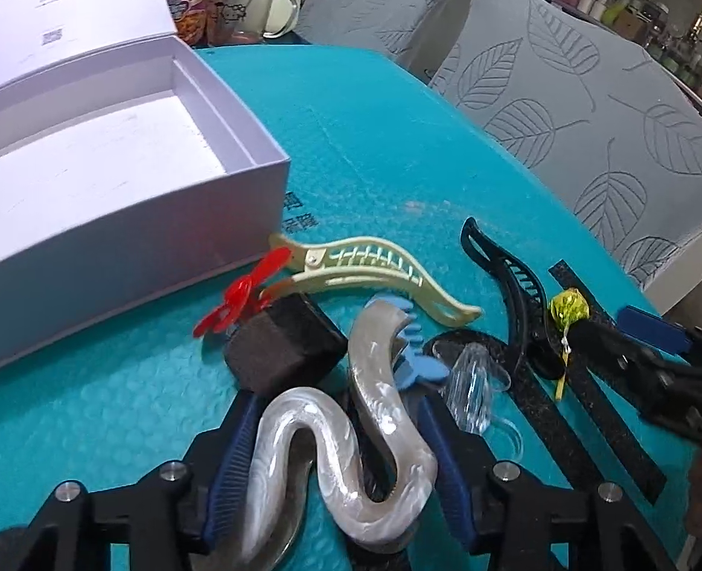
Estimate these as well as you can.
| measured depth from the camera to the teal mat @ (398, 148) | 286 millimeters. |
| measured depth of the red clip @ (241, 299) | 139 millimeters. |
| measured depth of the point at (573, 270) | 250 millimeters. |
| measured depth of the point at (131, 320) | 149 millimeters. |
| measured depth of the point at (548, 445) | 160 millimeters. |
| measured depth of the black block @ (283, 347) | 126 millimeters. |
